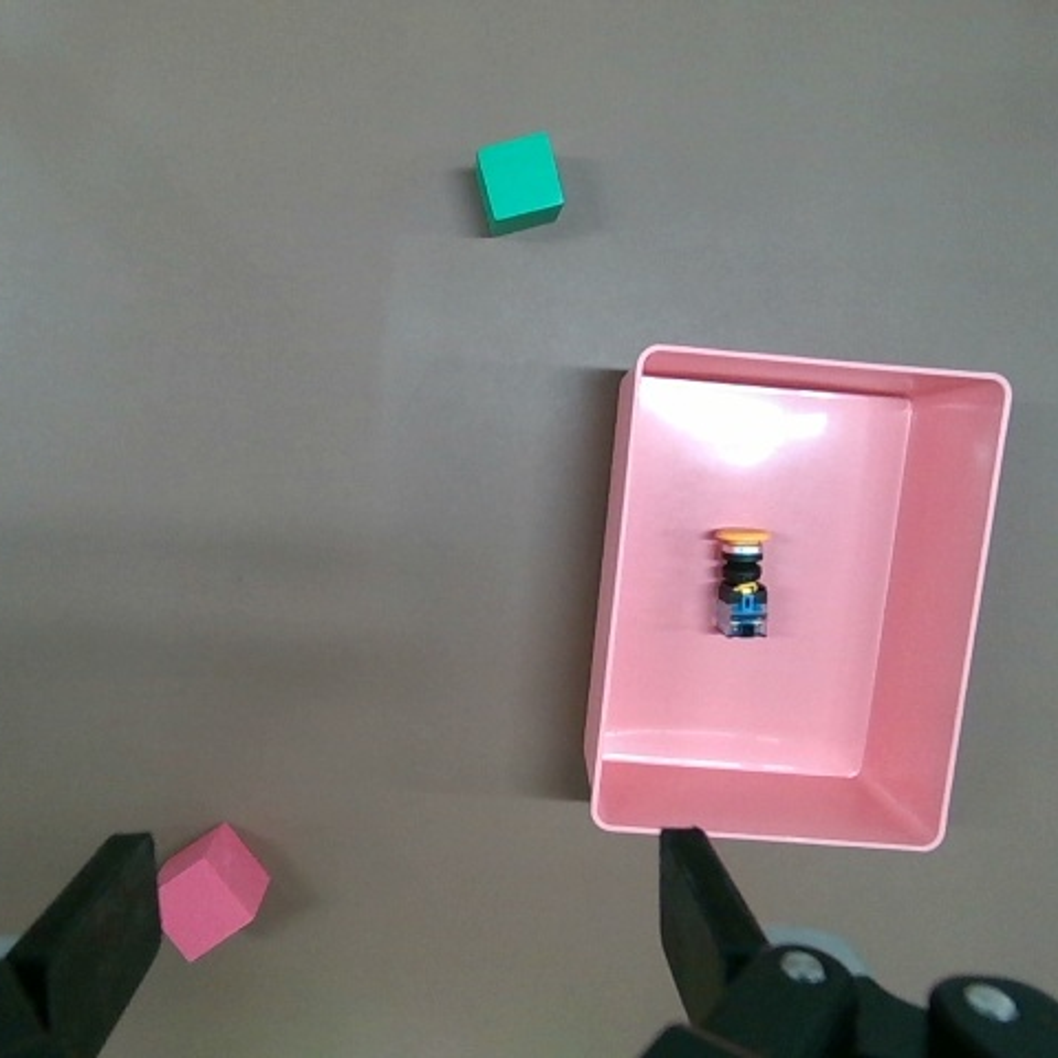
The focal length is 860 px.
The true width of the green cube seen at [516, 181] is 5 centimetres.
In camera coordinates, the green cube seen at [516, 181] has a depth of 57 centimetres.
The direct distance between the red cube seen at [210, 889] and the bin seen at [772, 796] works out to 42 centimetres.
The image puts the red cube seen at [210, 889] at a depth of 62 centimetres.
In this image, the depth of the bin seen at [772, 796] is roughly 64 centimetres.
